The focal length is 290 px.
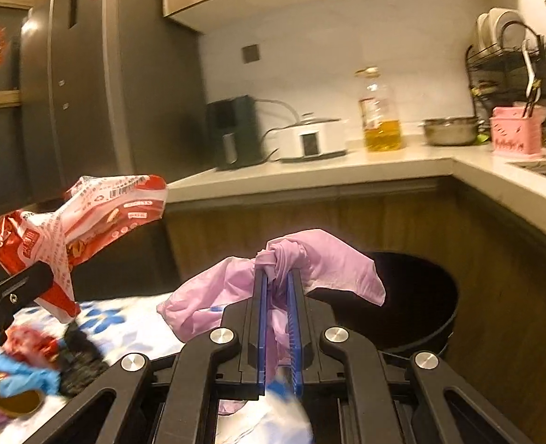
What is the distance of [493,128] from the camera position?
605 millimetres

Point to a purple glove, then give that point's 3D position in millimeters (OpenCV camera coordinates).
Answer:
(324, 263), at (27, 22, 151)

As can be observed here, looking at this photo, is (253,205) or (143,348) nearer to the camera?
(143,348)

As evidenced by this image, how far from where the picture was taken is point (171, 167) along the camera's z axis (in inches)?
42.95

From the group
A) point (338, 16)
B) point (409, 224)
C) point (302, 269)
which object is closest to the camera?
point (302, 269)

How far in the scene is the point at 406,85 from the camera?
1.11m

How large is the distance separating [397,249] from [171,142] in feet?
3.03

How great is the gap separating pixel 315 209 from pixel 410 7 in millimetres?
1099

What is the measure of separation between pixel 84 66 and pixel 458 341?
150.1 cm

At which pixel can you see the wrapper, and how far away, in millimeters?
[81, 226], 147 millimeters

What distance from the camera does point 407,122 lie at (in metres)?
1.17

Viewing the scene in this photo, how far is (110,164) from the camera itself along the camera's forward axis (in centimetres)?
83.4

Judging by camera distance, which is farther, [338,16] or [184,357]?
[338,16]

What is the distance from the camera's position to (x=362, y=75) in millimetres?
991

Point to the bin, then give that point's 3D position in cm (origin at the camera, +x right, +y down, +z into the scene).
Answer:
[420, 306], at (21.1, 12.4, 36.9)

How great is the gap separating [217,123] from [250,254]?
577 millimetres

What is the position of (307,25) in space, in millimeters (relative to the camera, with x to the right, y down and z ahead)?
(160, -924, 1142)

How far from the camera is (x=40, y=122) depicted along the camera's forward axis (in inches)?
35.03

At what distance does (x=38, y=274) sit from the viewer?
127 mm

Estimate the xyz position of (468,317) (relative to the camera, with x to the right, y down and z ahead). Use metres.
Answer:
(0.526, 0.265, 0.629)
